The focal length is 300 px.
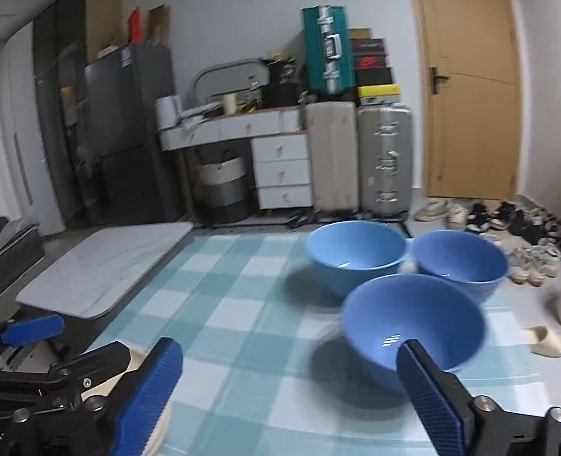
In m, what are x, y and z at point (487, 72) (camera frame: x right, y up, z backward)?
(1.583, 1.293, -1.672)

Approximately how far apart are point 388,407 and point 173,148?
1.977 metres

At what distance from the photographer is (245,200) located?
2.060 meters

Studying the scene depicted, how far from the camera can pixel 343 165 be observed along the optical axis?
5.740 ft

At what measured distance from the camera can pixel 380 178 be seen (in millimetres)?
1716

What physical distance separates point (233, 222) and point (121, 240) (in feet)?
3.361

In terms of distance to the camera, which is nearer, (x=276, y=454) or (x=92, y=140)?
(x=276, y=454)

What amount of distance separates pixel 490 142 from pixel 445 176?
517mm

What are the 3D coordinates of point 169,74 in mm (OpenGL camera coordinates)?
(-881, 1246, -2028)

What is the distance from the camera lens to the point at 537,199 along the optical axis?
5.642 ft

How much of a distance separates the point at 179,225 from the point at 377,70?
147.3cm

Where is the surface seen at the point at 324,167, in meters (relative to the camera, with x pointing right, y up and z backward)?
(0.266, 0.373, -1.781)

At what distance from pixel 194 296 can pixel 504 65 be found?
2662 mm

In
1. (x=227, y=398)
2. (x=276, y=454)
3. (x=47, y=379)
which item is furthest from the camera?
(x=227, y=398)

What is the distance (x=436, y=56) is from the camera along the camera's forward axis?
5.689 ft

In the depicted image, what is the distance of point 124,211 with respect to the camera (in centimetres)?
211.3

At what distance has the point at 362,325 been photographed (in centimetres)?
32.7

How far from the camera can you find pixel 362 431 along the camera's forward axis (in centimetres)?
24.5

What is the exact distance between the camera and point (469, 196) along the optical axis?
83.05 inches

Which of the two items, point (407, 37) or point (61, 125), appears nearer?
point (407, 37)

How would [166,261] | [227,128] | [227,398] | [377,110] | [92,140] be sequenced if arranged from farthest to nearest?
[92,140] > [227,128] > [377,110] > [166,261] > [227,398]

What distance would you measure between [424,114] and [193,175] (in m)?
1.817
